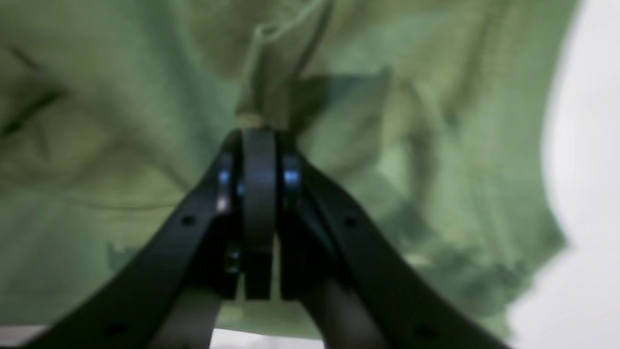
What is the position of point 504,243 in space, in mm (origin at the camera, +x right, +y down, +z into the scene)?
(78, 28, 167)

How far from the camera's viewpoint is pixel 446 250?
0.166 meters

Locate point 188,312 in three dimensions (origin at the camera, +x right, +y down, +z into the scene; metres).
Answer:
(-0.023, 0.026, 0.070)

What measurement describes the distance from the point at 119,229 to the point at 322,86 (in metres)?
0.105

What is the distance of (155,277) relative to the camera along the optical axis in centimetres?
6.5

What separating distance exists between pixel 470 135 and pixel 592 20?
0.186 ft

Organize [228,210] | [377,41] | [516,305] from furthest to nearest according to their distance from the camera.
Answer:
1. [516,305]
2. [377,41]
3. [228,210]

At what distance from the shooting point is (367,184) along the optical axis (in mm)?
156

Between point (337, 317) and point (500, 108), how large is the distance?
0.356ft

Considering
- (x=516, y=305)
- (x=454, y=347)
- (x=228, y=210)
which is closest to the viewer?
(x=454, y=347)

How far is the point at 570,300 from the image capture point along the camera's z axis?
19.7cm

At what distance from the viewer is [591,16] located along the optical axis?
150 millimetres

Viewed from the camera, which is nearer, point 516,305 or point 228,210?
point 228,210

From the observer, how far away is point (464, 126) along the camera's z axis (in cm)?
15.0

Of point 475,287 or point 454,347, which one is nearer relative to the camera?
point 454,347

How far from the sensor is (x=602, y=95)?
0.161 meters

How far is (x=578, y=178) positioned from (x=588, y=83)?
0.039m

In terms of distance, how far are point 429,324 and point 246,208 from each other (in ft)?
0.147

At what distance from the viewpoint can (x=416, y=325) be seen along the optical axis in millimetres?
60

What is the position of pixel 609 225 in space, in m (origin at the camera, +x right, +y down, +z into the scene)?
(0.128, 0.023, 0.182)

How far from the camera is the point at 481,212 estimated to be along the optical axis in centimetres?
16.1

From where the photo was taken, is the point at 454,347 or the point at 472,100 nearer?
the point at 454,347

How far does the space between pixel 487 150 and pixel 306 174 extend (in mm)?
88
